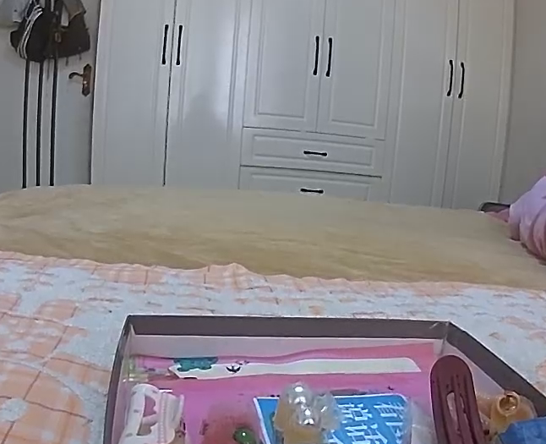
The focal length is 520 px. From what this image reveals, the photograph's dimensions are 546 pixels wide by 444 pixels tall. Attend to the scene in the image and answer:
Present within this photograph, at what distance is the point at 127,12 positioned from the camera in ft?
8.450

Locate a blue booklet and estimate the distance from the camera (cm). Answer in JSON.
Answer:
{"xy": [371, 425], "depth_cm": 34.2}

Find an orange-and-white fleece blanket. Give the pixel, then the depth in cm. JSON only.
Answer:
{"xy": [2, 400], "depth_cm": 31.6}

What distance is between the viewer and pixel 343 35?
9.007 feet

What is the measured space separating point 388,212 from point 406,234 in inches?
15.17

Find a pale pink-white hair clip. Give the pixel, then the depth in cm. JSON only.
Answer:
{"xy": [149, 421], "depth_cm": 28.0}

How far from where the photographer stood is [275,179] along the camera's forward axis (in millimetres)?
2829

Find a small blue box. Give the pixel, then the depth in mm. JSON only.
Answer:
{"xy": [537, 439], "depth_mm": 264}

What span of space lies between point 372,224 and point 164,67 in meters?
1.773

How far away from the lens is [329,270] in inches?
30.99

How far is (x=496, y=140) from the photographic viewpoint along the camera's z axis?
9.625 feet

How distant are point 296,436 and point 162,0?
272.6 centimetres

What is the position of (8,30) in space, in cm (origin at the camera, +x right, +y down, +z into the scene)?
(-167.2, -133.5, 294.1)

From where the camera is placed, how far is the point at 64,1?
2899mm

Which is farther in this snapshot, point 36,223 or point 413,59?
point 413,59

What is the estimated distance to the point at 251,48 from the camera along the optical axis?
2.701m

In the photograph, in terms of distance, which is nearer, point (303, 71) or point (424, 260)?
point (424, 260)

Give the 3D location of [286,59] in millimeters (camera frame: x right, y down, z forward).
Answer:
(74, -885, 2734)

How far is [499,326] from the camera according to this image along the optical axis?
57.7 centimetres

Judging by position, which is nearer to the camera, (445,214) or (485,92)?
(445,214)

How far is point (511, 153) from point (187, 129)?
6.140 feet
